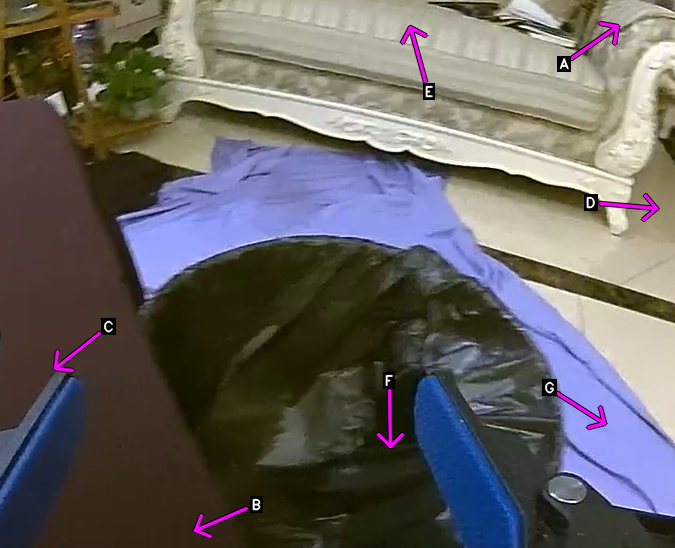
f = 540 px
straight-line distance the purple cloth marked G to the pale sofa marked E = 116.5cm.
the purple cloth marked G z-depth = 99.1cm.
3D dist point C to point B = 9.4cm.
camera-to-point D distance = 179.0cm.
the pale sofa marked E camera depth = 146.1cm.
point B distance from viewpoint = 16.3cm.
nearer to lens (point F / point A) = Point F.
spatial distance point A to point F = 156.6cm.
